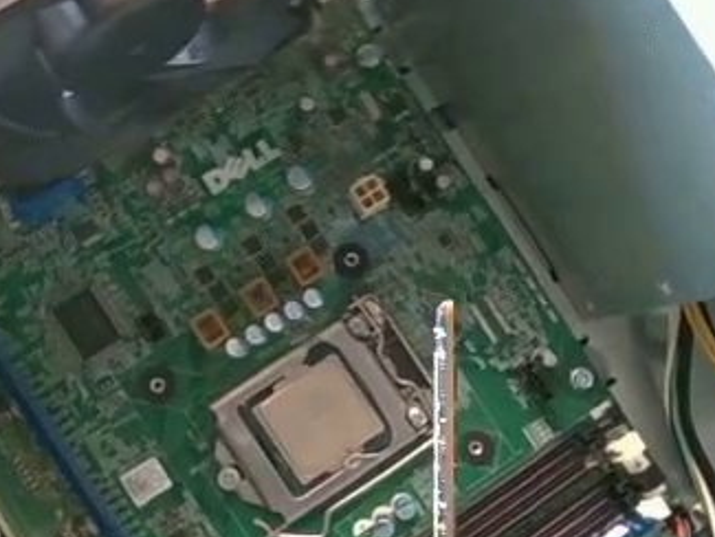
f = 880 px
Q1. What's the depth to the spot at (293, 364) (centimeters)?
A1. 28.3 centimeters or so.

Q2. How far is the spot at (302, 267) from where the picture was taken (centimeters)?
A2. The camera is 28.5 centimeters from the spot at (302, 267).

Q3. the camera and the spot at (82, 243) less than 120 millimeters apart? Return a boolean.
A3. False

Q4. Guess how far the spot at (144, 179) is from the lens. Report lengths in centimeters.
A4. 29.1 centimeters, roughly.

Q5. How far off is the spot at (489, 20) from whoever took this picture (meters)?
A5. 0.238 meters from the camera.

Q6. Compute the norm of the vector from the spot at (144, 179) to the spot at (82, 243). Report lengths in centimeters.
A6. About 2.9 centimeters, straight-line.

